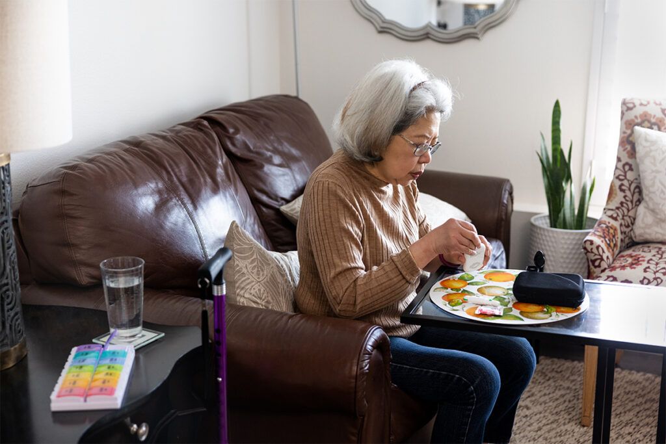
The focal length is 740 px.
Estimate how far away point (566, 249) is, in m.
2.90
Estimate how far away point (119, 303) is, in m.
1.42
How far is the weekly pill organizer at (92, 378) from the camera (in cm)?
124.3
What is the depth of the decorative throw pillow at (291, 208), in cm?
233.2
